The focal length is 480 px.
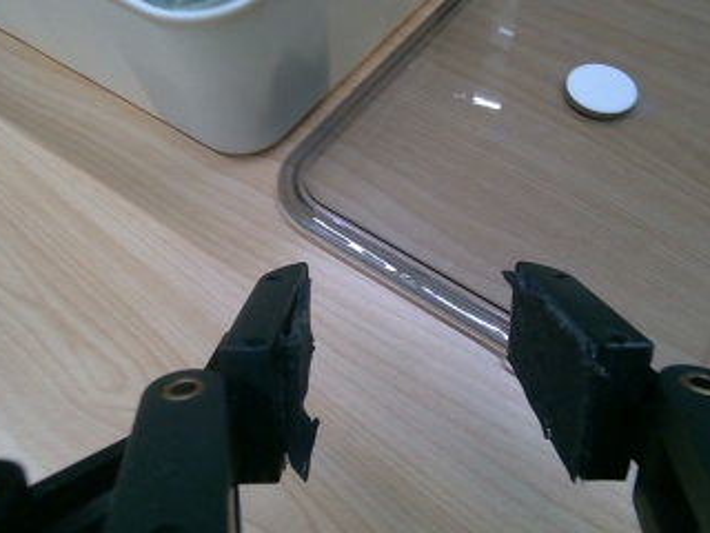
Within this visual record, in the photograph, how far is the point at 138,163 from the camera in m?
0.234

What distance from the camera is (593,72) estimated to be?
24.8 cm

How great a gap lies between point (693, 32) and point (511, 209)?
0.564ft

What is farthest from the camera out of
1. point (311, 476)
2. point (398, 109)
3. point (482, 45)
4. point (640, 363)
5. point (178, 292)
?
point (482, 45)

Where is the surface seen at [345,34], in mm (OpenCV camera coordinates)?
(-5, -112, 232)

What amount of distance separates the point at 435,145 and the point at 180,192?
122 mm

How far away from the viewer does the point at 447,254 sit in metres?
0.204

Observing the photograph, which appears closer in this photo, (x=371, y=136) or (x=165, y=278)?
(x=165, y=278)

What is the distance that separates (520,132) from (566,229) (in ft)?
0.191

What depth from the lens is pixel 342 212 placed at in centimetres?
21.6

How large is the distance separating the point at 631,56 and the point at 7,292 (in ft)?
1.069

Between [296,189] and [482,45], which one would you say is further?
[482,45]

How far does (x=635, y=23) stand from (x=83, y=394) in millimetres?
335

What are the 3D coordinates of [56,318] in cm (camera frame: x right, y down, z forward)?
(-11.9, 2.1, 19.6)

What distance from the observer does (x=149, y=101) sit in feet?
0.757

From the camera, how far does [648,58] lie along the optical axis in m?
0.257

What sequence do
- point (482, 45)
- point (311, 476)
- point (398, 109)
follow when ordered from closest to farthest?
point (311, 476) → point (398, 109) → point (482, 45)

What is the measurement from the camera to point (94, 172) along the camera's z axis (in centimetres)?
23.2

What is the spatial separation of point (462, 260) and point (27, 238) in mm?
190

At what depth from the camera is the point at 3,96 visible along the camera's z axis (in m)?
0.260

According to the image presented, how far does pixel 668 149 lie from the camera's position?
227 mm

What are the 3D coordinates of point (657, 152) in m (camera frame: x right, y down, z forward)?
(0.146, -0.055, 0.227)
